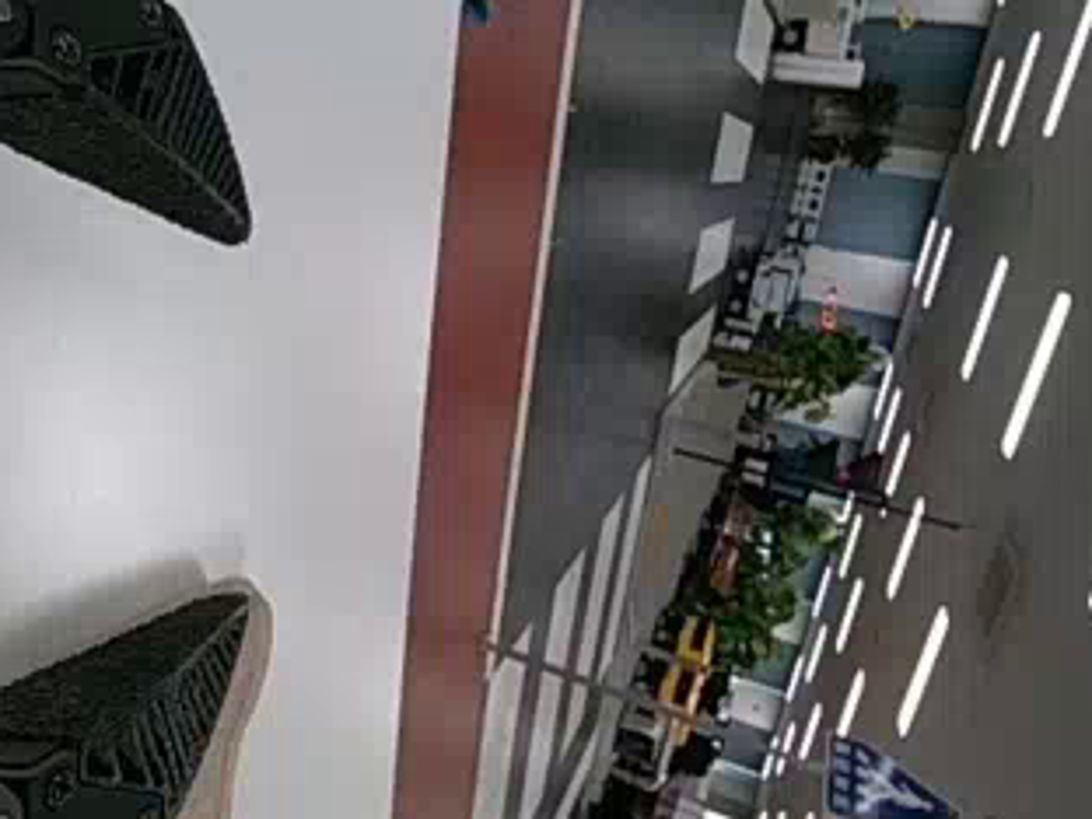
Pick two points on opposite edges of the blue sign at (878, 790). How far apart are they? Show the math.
Physical size ≈ 48.0 cm
Opposite edges: (826, 780), (953, 806)
Size in pixels = √((953 - 826)² + (806 - 780)²) = 130 px
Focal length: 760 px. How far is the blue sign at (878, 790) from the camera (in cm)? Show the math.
Depth = focal length × physical size / size in pixels = 760 × 48.0 / 130 = 280.6 cm
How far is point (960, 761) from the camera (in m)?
5.035
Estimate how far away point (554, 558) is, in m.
4.488
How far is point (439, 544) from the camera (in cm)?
288.3
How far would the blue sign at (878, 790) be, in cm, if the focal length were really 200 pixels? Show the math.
Depth = focal length × physical size / size in pixels = 200 × 48.0 / 130 = 73.8 cm
